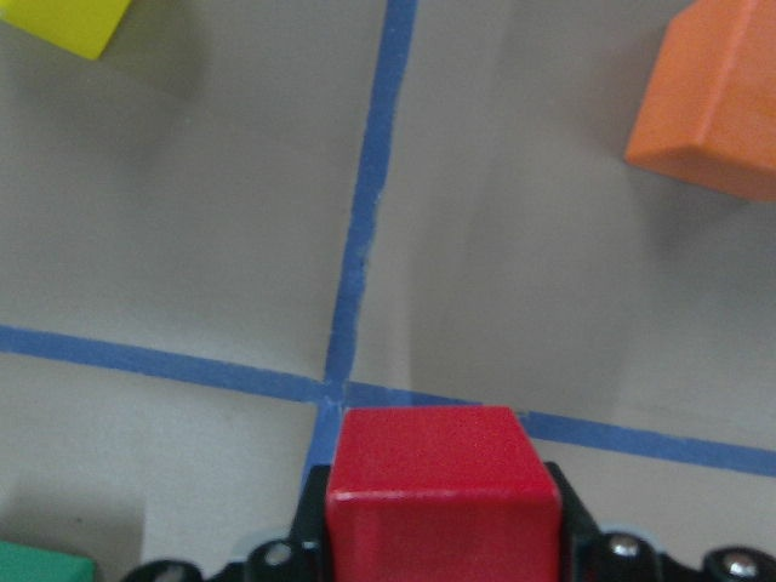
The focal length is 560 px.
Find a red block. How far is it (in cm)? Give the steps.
Location: (443, 494)
Opposite edges: (326, 494), (558, 494)
Apparent span = 558 - 326 = 232 px
Real span ≈ 5.0 cm
Distance from the camera = focal length × real span / apparent span = 560 × 5.0 / 232 = 12.1 cm
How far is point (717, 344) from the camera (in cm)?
19.8
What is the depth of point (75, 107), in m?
0.189
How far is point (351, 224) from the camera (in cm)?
19.5
